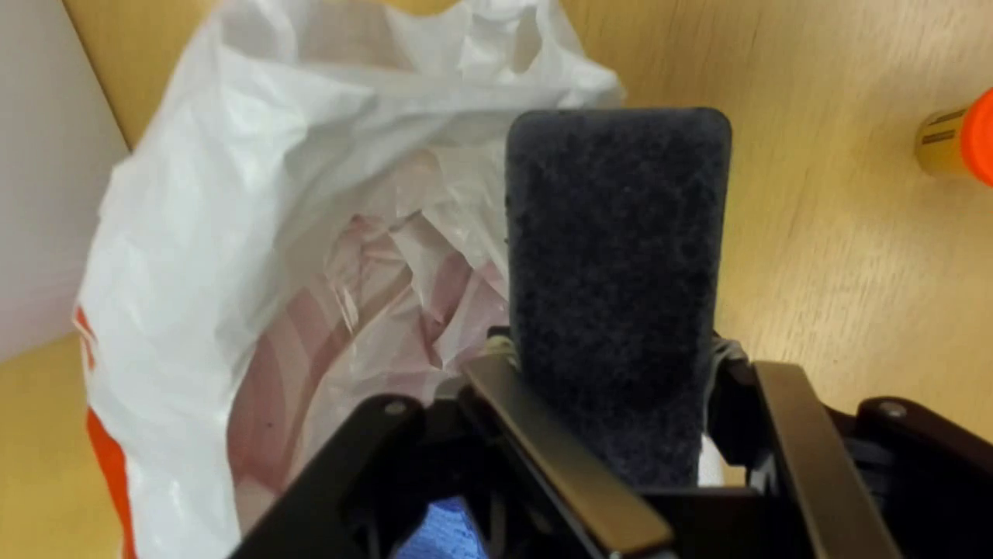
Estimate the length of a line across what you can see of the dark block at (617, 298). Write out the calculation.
Real size: about 4.9 cm
Opposite edges: (510, 300), (716, 297)
Size in pixels = sqrt((716 - 510)^2 + (300 - 297)^2) = 206 px
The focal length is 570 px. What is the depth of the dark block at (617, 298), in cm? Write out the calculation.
Distance = focal length * real size / size in pixels = 570 * 4.9 / 206 = 13.6 cm
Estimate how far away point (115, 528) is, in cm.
41.6
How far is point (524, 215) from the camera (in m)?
0.13
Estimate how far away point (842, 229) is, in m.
0.31
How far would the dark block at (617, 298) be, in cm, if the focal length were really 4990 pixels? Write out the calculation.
Distance = focal length * real size / size in pixels = 4990 * 4.9 / 206 = 118.7 cm
